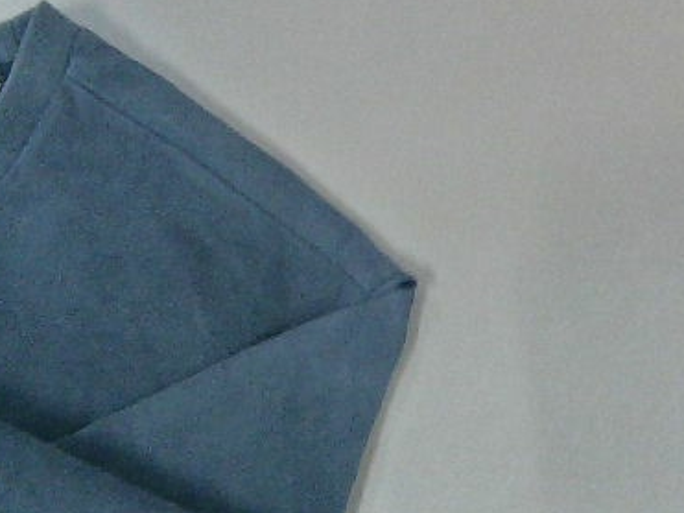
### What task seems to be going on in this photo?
It looks like a piece of fabric or clothing is being handled or folded on a flat surface.

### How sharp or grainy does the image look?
The image looks slightly soft and grainy.

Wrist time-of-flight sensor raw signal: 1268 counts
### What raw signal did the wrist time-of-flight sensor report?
1268 counts

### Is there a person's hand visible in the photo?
No, no hand is visible in the photo.

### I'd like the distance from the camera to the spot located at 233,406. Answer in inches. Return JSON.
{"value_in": 10.6}

